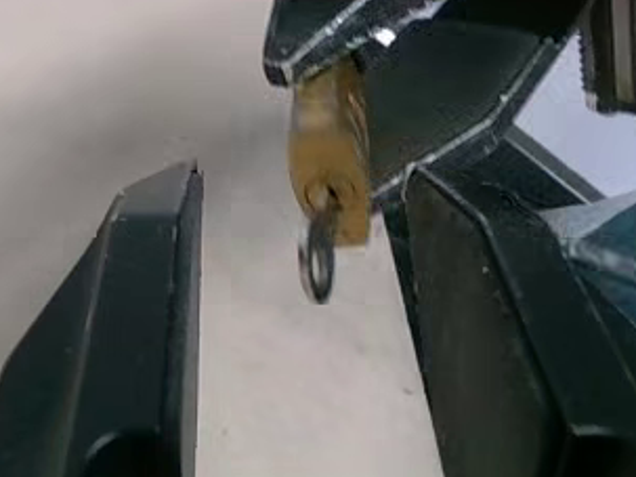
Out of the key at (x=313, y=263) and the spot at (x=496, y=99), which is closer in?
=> the key at (x=313, y=263)
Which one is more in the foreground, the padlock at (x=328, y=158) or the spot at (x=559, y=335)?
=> the spot at (x=559, y=335)
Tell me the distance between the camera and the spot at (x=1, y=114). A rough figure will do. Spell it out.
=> twenty-eight centimetres
